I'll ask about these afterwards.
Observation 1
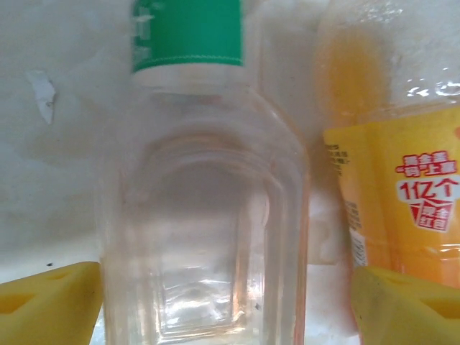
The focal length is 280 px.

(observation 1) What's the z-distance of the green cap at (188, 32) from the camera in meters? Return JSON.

{"answer_m": 0.071}

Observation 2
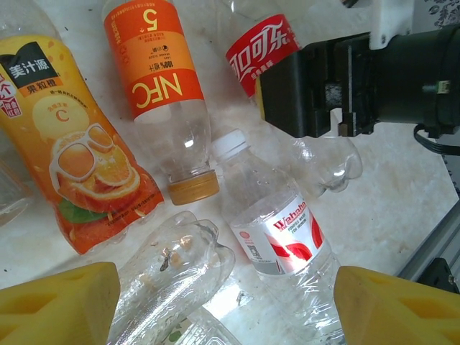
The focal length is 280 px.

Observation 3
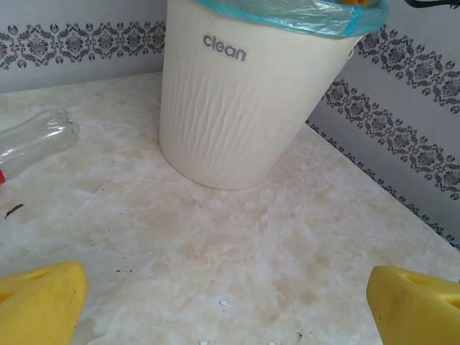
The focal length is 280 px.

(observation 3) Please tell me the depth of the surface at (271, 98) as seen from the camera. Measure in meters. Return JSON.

{"answer_m": 0.331}

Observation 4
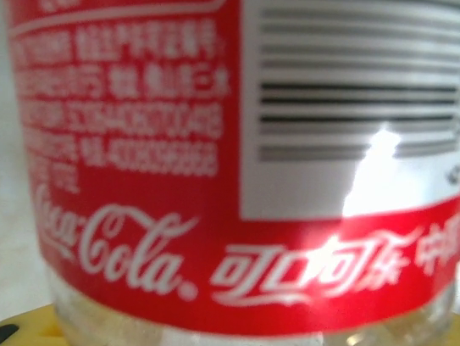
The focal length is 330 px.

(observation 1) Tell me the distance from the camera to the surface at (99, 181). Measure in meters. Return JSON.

{"answer_m": 0.113}

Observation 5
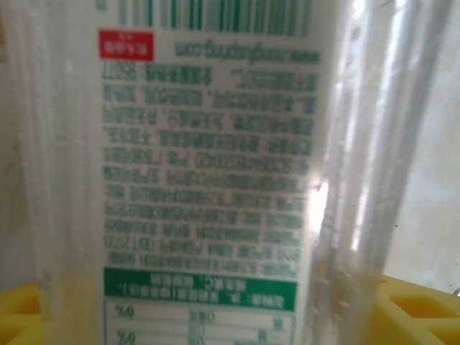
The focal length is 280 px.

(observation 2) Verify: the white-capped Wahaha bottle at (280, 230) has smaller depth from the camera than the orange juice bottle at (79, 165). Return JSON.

{"answer": false}

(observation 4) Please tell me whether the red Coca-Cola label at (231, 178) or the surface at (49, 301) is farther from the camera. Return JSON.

{"answer": "surface at (49, 301)"}

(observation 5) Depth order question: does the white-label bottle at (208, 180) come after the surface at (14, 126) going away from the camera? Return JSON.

{"answer": false}

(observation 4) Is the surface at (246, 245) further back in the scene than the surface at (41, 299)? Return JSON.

{"answer": false}

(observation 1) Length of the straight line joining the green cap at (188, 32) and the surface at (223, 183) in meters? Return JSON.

{"answer_m": 0.068}

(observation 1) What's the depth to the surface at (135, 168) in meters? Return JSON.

{"answer_m": 0.116}

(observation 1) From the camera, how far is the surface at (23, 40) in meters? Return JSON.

{"answer_m": 0.102}

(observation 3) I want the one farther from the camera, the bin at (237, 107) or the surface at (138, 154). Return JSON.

{"answer": "surface at (138, 154)"}

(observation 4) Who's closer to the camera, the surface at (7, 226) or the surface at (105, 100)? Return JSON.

{"answer": "surface at (105, 100)"}

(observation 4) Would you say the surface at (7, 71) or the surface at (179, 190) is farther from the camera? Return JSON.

{"answer": "surface at (7, 71)"}

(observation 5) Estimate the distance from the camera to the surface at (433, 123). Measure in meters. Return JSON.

{"answer_m": 0.100}

